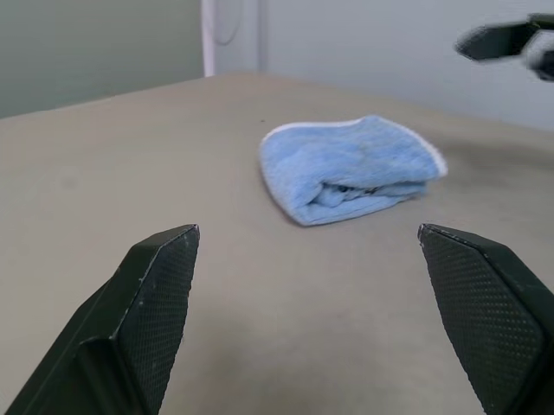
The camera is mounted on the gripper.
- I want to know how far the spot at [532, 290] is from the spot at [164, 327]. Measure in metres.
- About 0.075 metres, straight-line.
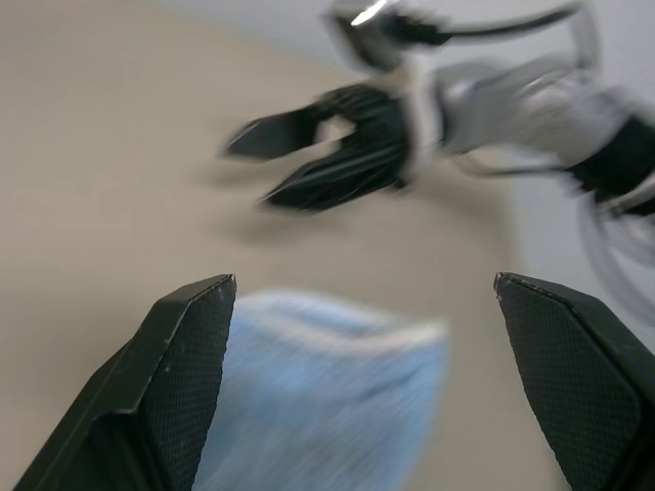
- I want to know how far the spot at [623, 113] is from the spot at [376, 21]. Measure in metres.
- About 0.180 metres, straight-line.
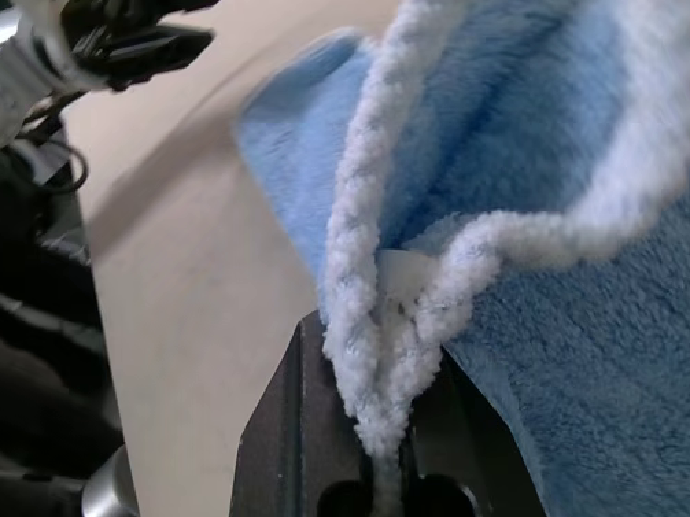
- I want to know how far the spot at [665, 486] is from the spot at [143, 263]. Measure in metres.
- About 0.317 metres, straight-line.
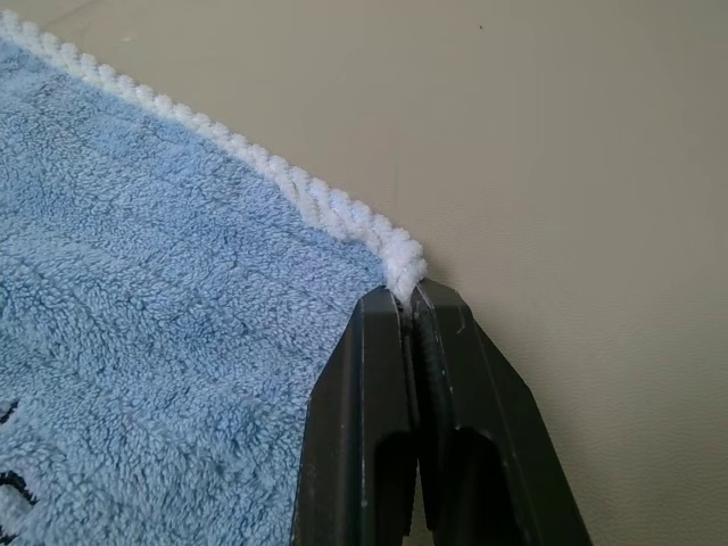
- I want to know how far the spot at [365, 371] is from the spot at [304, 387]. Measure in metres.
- About 0.027 metres, straight-line.
